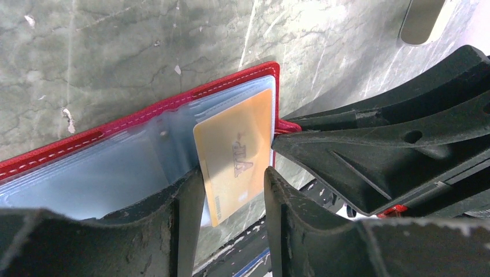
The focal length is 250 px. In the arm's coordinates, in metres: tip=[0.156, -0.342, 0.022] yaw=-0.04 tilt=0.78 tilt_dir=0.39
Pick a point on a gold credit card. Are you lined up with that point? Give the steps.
Gold credit card: at (233, 135)
Spot straight below the gripper: (231, 167)
Error right in the picture ≈ 0.002 m
Error up in the picture ≈ 0.022 m
Picture right, in the arm's axes = (cos(yaw), sin(yaw)) = (cos(-0.04), sin(-0.04)) = (0.999, -0.040)
Picture up, in the arm's axes = (-sin(yaw), cos(yaw)) = (0.040, 0.999)
Move = error right × picture right + error up × picture up = 0.002 × (0.999, -0.040) + 0.022 × (0.040, 0.999) = (0.003, 0.022) m
Goal = tip + move = (0.156, -0.342) + (0.003, 0.022) = (0.159, -0.320) m
Length of the move = √(0.003² + 0.022²) = 0.022 m
Lined up (within 0.02 m)? 0.022 ≥ 0.02, so no
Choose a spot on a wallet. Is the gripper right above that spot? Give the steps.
Wallet: at (87, 175)
Spot straight below the gripper: (231, 167)
Error right in the picture ≈ -0.069 m
Error up in the picture ≈ 0.026 m, after correcting for the viewing angle (in raw pixels, the point is below the landing spot)
Picture right, in the arm's axes = (cos(yaw), sin(yaw)) = (cos(-0.04), sin(-0.04)) = (0.999, -0.040)
Picture up, in the arm's axes = (-sin(yaw), cos(yaw)) = (0.040, 0.999)
Move = error right × picture right + error up × picture up = -0.069 × (0.999, -0.040) + 0.026 × (0.040, 0.999) = (-0.068, 0.029) m
Goal = tip + move = (0.156, -0.342) + (-0.068, 0.029) = (0.088, -0.313) m
Length of the move = √((-0.068)² + 0.029²) = 0.074 m
Lined up (within 0.02 m)? 0.074 ≥ 0.02, so no
